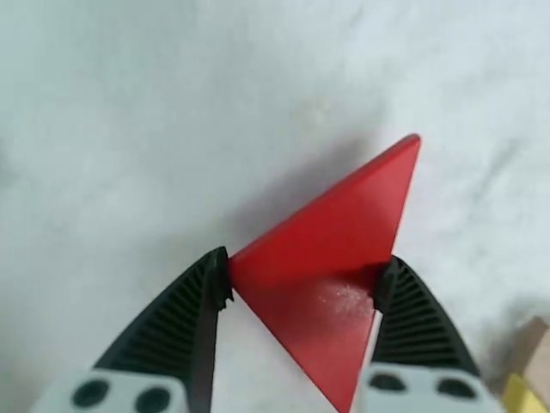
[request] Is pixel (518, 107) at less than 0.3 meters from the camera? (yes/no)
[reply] yes
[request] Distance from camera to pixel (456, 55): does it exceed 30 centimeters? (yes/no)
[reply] no
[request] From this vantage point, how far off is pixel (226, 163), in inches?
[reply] approx. 6.2 inches
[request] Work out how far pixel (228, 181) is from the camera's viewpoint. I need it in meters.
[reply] approx. 0.159 meters
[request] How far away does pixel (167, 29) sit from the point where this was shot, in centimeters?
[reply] approx. 15.3 centimeters
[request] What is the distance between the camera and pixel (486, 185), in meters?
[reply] approx. 0.140 meters
